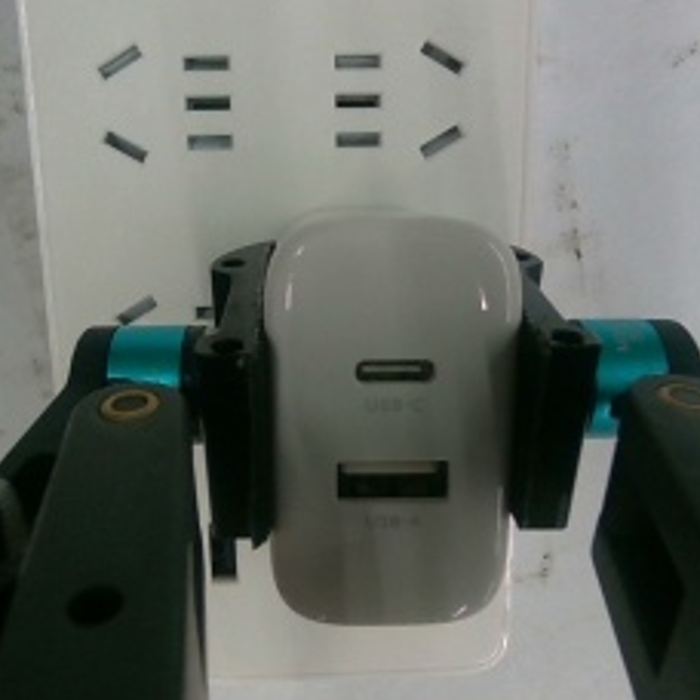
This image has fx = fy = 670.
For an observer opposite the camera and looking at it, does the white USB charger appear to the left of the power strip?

yes

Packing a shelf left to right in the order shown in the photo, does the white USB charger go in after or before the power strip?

after

